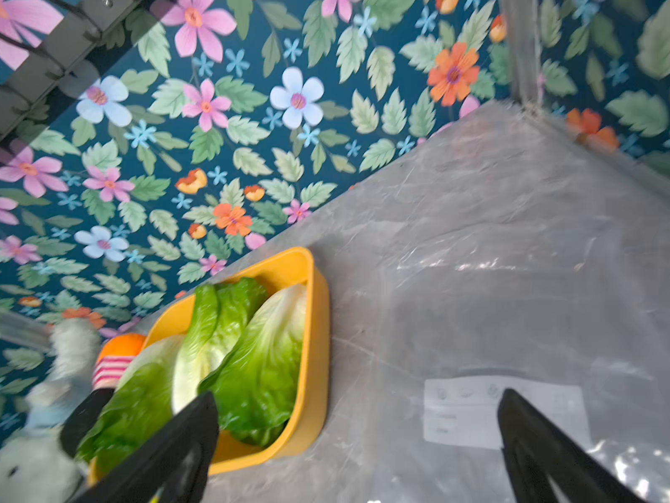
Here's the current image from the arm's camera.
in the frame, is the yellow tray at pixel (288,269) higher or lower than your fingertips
higher

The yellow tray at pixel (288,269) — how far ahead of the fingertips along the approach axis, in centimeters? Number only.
30.1

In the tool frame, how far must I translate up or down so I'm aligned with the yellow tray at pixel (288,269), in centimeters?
13.3 down

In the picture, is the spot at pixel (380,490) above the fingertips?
no

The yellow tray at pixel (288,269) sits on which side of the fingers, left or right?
left

